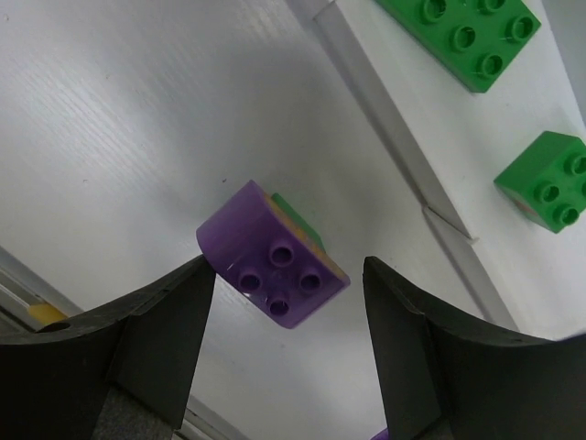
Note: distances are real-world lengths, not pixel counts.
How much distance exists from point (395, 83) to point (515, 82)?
0.178ft

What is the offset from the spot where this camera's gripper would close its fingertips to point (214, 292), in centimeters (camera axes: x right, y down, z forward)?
(-3.8, 1.9, 3.3)

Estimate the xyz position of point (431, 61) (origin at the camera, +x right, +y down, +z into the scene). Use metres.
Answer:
(0.054, -0.064, 0.148)

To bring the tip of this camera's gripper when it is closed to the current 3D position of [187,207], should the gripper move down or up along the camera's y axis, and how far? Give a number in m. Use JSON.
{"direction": "up", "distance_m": 0.024}

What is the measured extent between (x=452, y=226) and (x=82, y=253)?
0.584 feet

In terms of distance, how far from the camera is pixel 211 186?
0.161 meters

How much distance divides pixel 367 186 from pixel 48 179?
0.140 m

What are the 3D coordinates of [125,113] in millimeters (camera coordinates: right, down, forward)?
(-72, -43, 146)

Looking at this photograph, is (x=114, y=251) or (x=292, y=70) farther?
(x=114, y=251)

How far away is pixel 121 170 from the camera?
154 mm

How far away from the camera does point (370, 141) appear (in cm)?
16.1

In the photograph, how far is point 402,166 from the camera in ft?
0.548

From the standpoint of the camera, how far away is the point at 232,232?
0.135 meters

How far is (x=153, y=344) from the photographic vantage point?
0.090m

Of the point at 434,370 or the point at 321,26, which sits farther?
the point at 321,26

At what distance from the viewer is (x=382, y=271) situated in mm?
121

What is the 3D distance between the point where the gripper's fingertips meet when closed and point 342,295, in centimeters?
5.6

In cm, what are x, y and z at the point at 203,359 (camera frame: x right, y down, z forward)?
(-5.4, 7.9, 19.7)

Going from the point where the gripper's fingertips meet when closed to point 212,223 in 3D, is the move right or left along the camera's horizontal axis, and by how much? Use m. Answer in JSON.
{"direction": "left", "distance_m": 0.029}

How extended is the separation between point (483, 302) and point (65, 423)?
0.658 ft

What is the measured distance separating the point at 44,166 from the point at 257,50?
0.102m

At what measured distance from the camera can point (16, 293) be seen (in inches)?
6.99

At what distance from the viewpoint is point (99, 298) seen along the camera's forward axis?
0.578 ft

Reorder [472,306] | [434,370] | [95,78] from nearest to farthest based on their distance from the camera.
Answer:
[434,370], [95,78], [472,306]

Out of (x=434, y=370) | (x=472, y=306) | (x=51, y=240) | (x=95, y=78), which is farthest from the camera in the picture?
(x=472, y=306)

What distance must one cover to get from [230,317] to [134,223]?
0.068 meters

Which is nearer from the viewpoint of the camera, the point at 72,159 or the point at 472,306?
the point at 72,159
